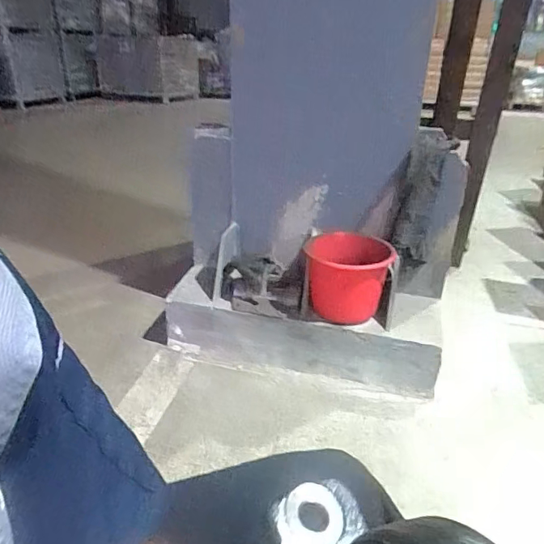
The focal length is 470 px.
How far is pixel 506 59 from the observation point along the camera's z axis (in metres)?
1.389

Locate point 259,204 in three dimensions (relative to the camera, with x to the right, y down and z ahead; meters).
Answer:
(-0.039, -0.211, 1.470)

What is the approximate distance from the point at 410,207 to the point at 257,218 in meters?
0.480

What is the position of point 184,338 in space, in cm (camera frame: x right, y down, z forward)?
(-24.4, 18.5, 130.3)

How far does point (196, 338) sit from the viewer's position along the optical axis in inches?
50.92

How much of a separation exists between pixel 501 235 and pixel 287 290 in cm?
151.3

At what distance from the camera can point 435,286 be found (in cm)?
128.3

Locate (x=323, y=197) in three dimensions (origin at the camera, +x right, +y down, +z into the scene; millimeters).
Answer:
(140, -202, 1284)

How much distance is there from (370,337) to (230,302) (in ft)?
1.215

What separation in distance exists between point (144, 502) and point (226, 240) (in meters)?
1.086

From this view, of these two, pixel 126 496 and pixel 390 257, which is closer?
pixel 126 496

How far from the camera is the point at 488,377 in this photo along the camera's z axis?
4.108ft

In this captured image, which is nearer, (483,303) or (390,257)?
(390,257)

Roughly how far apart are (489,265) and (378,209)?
2.939ft

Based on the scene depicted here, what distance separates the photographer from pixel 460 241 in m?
1.673

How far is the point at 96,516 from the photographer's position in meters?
0.270

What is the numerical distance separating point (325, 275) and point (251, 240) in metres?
0.427

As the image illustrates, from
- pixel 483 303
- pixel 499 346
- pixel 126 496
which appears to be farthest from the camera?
pixel 483 303

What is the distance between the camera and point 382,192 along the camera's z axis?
1.256 meters

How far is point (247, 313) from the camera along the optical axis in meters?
1.220

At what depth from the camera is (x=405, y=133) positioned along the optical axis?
1248mm

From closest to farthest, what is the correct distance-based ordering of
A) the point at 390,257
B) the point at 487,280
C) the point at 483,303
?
the point at 390,257
the point at 483,303
the point at 487,280

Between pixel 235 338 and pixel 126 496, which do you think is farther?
pixel 235 338
